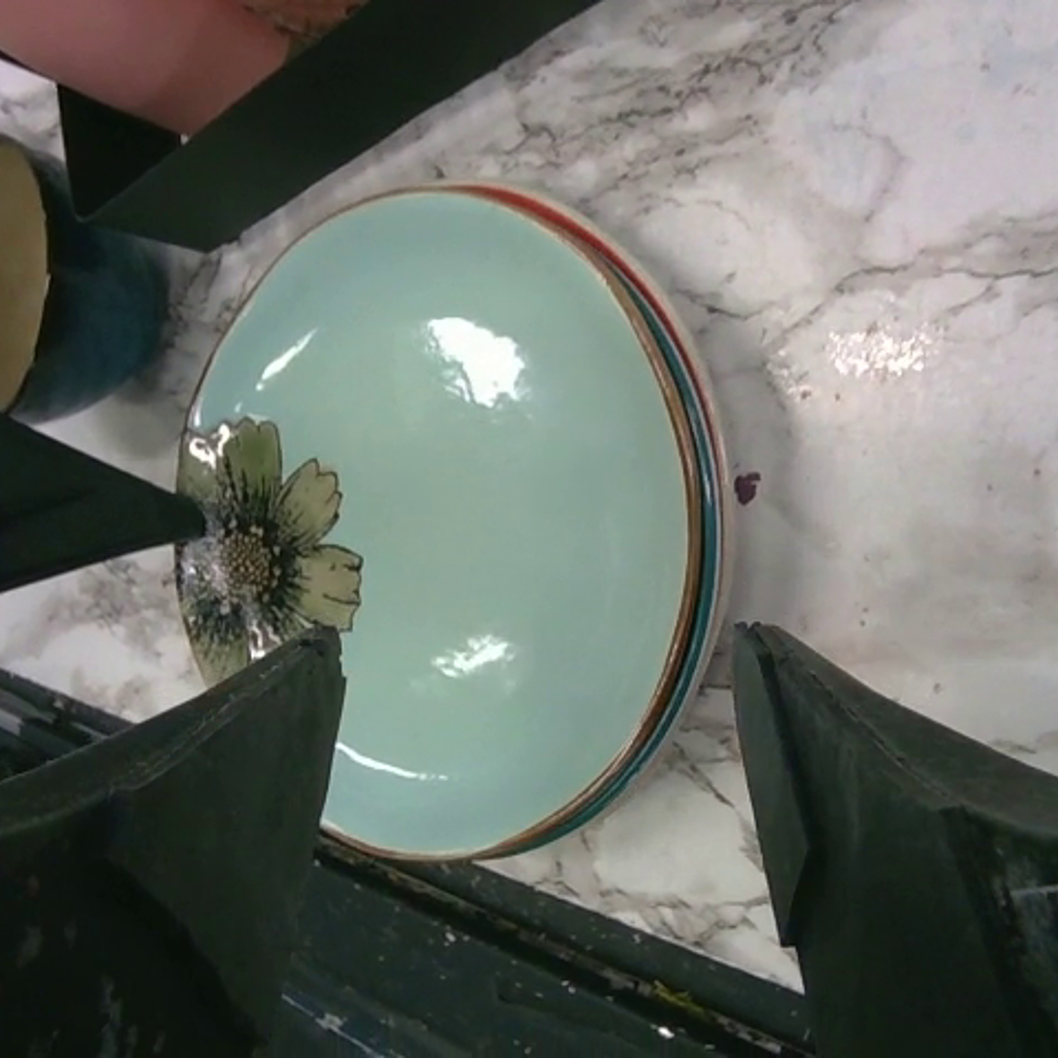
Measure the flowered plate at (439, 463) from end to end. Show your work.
Real span ~ 19.4 cm
Endpoints: (439, 192), (439, 856)
Span in pixels = 856 - 192 = 664 px
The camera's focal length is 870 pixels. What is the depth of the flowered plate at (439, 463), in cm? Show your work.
Depth = focal length * real span / span in pixels = 870 * 19.4 / 664 = 25.4 cm
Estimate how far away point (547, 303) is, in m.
0.240
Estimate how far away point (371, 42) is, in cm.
24.7
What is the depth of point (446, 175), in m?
0.307
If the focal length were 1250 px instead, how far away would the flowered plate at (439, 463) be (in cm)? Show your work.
Depth = focal length * real span / span in pixels = 1250 * 19.4 / 664 = 36.5 cm
